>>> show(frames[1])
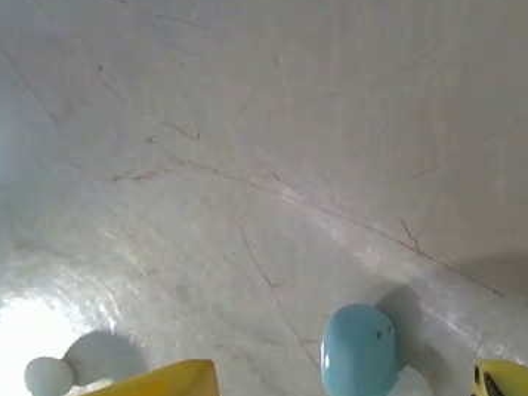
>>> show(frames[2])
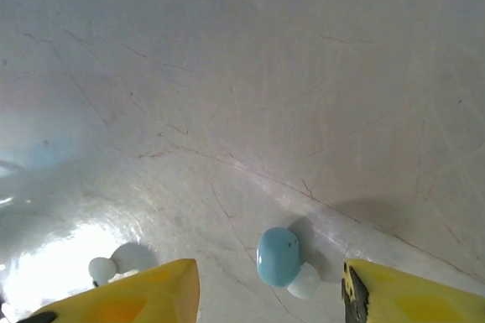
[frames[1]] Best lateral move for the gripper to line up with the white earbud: left.
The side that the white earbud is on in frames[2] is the left.
